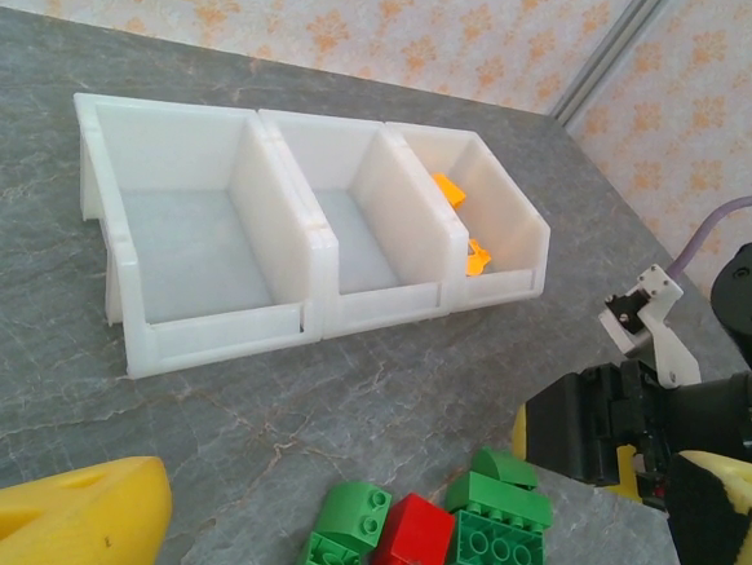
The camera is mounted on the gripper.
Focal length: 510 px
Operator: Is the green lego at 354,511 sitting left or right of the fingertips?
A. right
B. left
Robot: B
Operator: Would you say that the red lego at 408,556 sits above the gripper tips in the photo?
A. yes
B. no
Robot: B
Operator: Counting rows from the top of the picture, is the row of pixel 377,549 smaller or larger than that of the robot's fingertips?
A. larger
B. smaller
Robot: A
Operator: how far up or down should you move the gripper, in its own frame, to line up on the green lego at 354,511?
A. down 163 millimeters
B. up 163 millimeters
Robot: A
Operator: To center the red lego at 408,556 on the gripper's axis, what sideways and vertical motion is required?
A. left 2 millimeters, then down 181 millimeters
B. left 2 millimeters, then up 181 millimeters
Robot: A
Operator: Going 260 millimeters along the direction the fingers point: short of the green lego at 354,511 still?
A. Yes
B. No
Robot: B
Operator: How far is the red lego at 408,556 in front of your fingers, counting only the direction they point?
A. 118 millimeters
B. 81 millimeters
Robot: A
